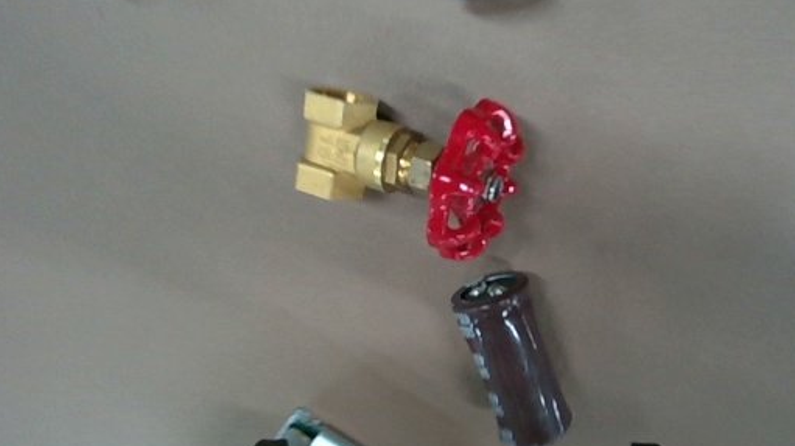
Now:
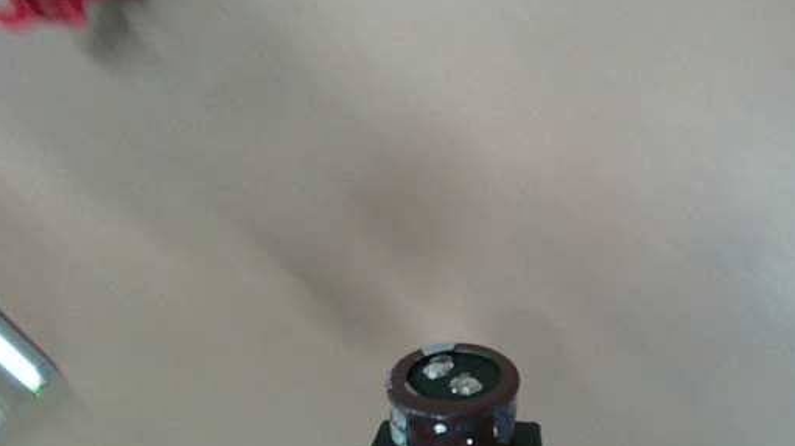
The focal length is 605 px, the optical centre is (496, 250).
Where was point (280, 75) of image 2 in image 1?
[662, 222]
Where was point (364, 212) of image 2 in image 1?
[756, 317]
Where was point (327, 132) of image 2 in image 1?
[712, 258]
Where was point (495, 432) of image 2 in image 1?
moved
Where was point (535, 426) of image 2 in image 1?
on the gripper
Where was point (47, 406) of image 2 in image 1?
out of view
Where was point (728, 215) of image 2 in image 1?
out of view
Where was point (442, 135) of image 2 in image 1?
out of view
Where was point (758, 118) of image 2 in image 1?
out of view
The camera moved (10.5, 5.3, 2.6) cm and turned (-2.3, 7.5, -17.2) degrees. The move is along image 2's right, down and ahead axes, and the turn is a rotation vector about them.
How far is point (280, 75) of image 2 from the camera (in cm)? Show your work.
In image 1: (662, 222)
Lens distortion: small
Corrected for the turn = (662, 222) rotated by (2.3, -7.5, 17.2) degrees = (585, 237)
Disparity in x = 585 − 280 = 305 px
Pixels from centre = 585 − 496 = 89 px
Depth = (focal length × move right − pixels from centre × move ahead) ÷ disparity = (605 × 10.5 − 89 × 2.6) ÷ 305 = (6352.5 − 231.4) ÷ 305 = 6121.1 ÷ 305 = 20.1 cm
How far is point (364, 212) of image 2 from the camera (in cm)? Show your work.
In image 1: (756, 317)
Lens distortion: small
Corrected for the turn = (756, 317) rotated by (2.3, -7.5, 17.2) degrees = (641, 349)
Disparity in x = 641 − 364 = 277 px
Pixels from centre = 641 − 496 = 145 px
Depth = (focal length × move right − pixels from centre × move ahead) ÷ disparity = (605 × 10.5 − 145 × 2.6) ÷ 277 = (6352.5 − 377) ÷ 277 = 5975.5 ÷ 277 = 21.6 cm
